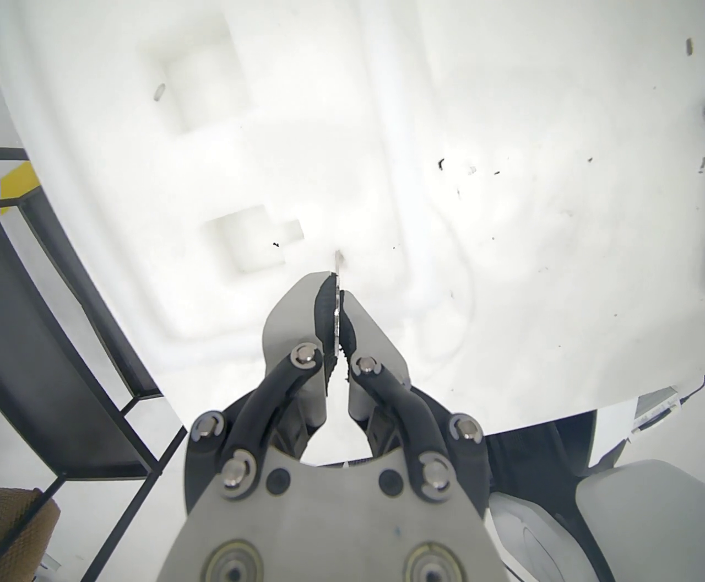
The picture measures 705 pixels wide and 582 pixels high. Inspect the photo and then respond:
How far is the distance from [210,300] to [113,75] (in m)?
0.13

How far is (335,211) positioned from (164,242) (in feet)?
0.33

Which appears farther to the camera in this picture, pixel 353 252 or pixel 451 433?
pixel 353 252

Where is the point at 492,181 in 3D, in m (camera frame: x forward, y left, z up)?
(0.170, -0.103, 0.075)

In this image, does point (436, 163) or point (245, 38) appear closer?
point (245, 38)

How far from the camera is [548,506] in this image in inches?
14.69

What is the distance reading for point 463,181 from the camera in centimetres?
17.1

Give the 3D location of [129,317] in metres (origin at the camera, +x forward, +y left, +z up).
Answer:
(0.164, 0.133, -0.014)

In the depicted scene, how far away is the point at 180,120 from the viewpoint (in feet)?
0.43

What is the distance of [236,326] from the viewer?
16.8cm

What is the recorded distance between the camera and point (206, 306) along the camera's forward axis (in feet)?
0.54

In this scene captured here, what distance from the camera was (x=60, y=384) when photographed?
536 mm

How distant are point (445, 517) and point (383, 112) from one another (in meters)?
0.17

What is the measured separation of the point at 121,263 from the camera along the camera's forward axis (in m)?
0.15

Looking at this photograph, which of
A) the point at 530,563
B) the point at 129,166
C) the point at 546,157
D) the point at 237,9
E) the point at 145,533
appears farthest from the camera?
the point at 145,533

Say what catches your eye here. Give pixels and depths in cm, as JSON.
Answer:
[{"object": "white foam tray", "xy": [193, 164], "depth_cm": 13.8}, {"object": "key", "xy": [337, 263], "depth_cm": 15.8}]

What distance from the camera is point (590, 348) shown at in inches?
8.41

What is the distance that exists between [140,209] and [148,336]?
0.08 metres
